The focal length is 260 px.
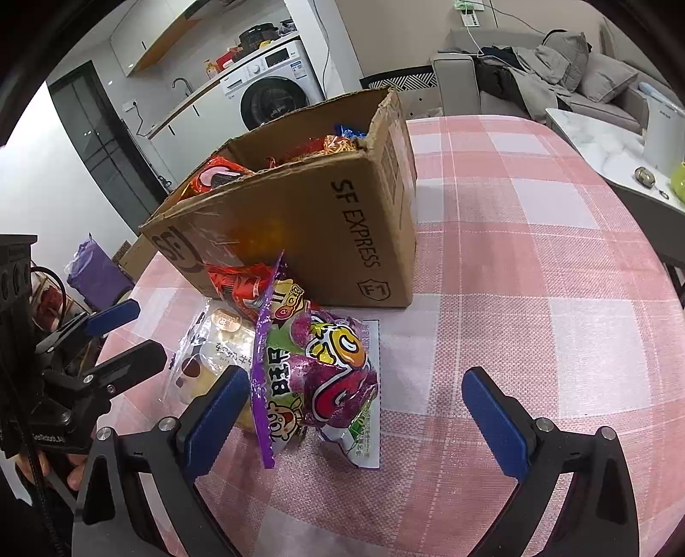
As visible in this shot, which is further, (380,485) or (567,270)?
(567,270)

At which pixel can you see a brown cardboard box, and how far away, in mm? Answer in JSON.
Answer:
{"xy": [325, 223], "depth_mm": 133}

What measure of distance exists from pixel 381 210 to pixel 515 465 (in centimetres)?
11.8

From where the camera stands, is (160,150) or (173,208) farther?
(160,150)

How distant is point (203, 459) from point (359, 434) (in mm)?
83

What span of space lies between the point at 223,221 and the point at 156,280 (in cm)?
32.9

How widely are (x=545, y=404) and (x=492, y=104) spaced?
1577mm

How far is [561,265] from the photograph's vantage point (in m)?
0.166

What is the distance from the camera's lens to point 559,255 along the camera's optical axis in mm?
172

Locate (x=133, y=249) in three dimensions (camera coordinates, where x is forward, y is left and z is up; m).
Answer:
(1.183, 1.377, 0.298)

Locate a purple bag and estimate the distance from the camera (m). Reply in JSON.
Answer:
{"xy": [325, 377], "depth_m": 0.108}

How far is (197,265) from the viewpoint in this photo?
0.208m

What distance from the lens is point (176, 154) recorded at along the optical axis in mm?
2006

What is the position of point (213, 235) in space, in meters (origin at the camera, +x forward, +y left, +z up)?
(0.163, 0.100, 0.044)

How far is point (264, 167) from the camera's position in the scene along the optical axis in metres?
0.300

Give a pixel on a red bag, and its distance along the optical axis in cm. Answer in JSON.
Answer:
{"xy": [239, 287], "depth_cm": 15.3}

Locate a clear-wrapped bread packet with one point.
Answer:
[218,351]

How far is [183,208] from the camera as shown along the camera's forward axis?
0.148m

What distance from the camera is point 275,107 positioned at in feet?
5.284

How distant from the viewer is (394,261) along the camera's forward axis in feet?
0.485

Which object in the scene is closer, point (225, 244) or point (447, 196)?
point (225, 244)
